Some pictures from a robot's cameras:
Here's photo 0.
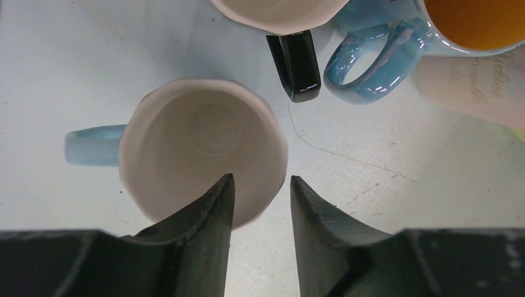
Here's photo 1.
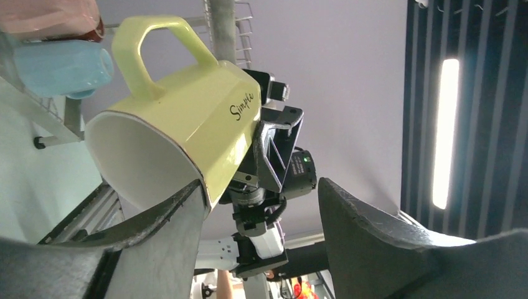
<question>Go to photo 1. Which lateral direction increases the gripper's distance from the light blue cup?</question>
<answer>right</answer>
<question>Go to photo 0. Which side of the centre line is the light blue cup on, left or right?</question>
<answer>right</answer>
